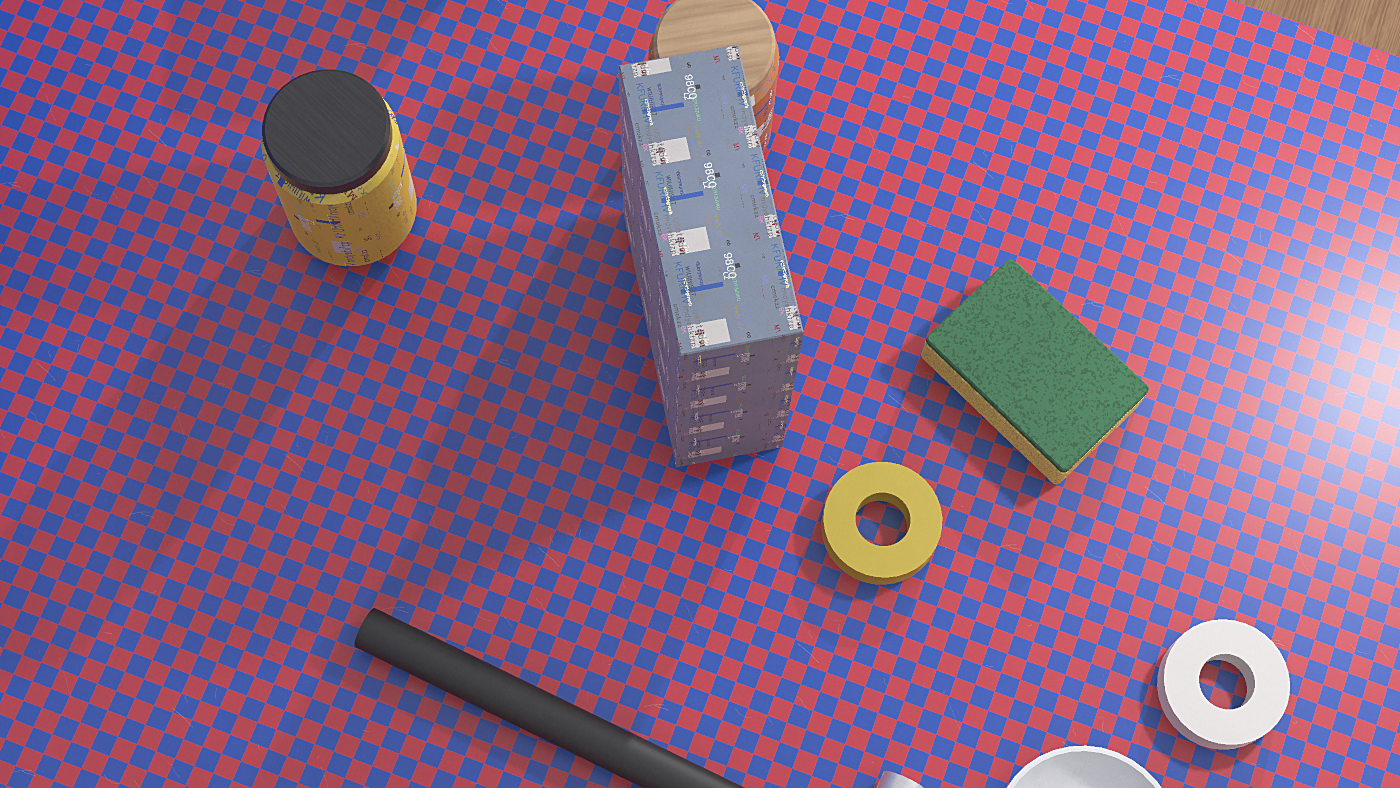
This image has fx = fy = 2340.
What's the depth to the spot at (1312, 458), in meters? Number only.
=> 1.39
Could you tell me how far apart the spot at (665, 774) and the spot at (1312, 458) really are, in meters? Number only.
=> 0.43
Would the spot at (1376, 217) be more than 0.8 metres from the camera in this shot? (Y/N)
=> Y
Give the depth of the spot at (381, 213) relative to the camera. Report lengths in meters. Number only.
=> 1.35
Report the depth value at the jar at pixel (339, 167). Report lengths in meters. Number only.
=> 1.29
